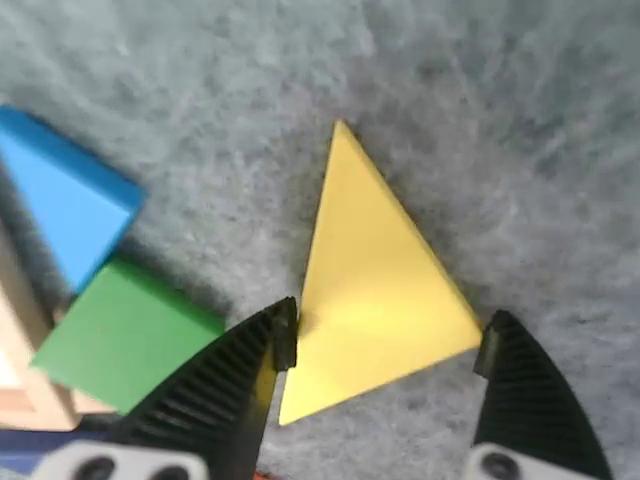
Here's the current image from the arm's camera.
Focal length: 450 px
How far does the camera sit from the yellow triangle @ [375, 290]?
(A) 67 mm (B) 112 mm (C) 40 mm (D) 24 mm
B
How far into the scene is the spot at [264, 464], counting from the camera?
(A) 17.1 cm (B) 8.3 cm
A
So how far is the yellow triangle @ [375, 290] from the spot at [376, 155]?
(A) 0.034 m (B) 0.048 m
A
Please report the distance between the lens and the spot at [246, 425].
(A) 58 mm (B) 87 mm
B
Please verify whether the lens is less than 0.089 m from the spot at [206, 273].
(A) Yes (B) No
B
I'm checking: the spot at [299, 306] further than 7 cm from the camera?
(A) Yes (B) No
A
